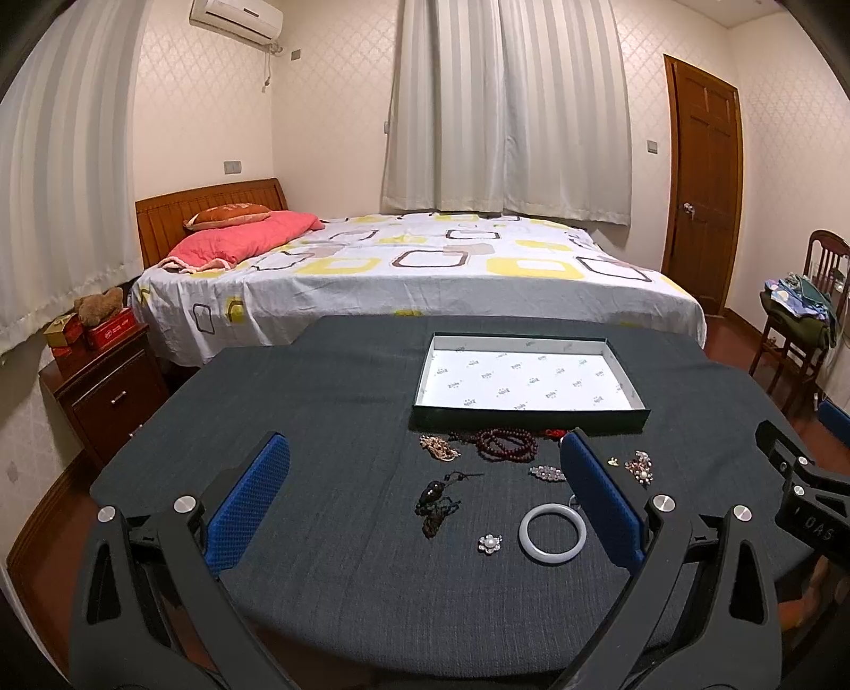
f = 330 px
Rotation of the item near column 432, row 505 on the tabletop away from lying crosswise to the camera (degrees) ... 53°
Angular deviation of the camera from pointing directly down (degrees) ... 61°
